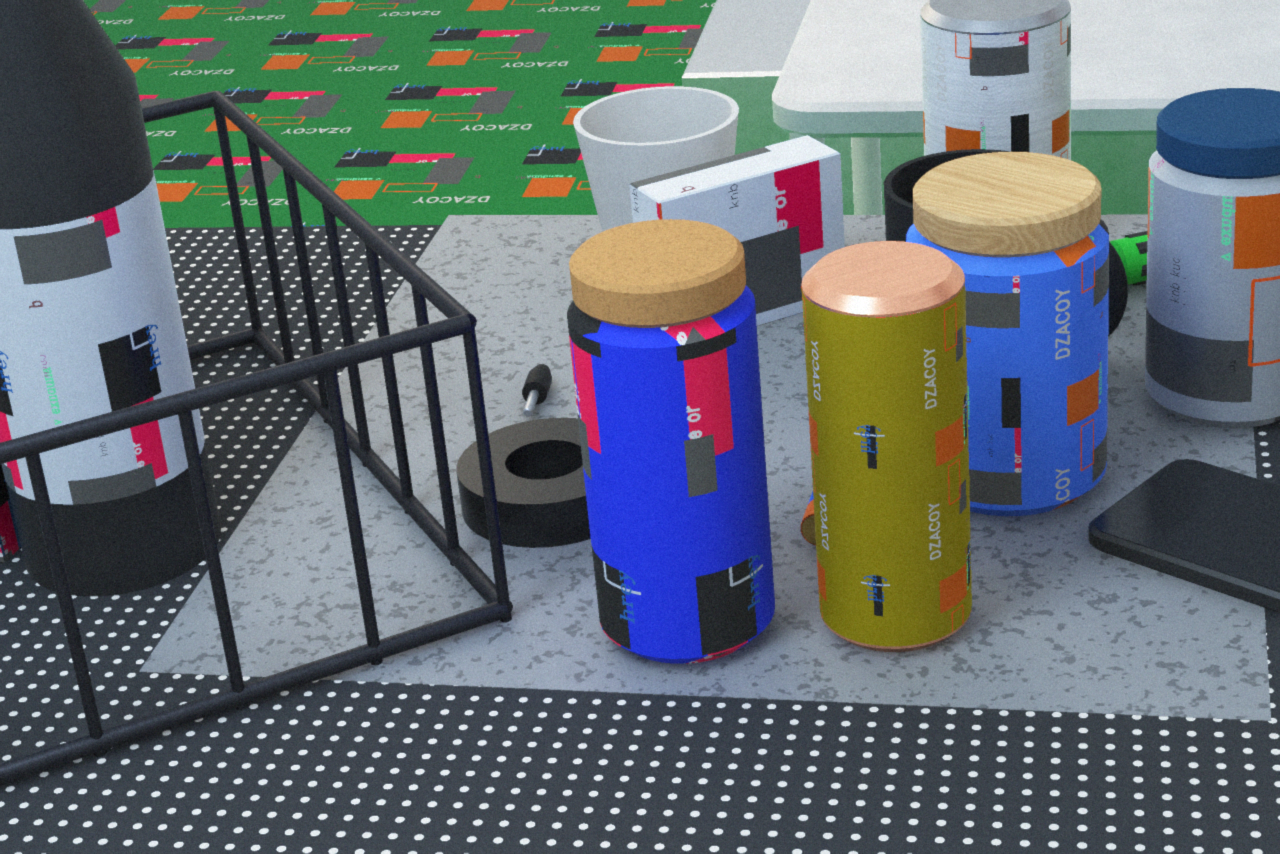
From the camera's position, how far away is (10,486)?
0.89m

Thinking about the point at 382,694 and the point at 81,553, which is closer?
the point at 382,694

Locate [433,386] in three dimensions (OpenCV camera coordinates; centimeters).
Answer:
(-7.5, -1.5, 85.3)

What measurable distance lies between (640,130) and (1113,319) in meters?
0.27

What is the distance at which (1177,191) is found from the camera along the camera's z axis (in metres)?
0.90

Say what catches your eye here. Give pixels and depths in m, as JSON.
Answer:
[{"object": "plug", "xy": [536, 387], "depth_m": 0.998}]

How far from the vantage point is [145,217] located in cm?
84.7

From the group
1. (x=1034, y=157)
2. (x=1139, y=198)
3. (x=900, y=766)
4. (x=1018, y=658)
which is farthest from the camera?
(x=1139, y=198)

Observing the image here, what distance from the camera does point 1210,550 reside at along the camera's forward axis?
2.748ft

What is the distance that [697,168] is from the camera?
3.388ft

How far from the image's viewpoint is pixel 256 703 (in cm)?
81.7

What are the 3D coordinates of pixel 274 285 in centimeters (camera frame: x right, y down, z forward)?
(-15.8, -6.1, 101.9)

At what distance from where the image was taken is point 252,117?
3345 millimetres

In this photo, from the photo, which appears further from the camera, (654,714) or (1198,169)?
(1198,169)

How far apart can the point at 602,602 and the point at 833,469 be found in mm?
97

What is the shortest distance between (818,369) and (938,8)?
0.32m

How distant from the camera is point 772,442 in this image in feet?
3.13

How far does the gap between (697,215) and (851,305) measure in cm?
27.1
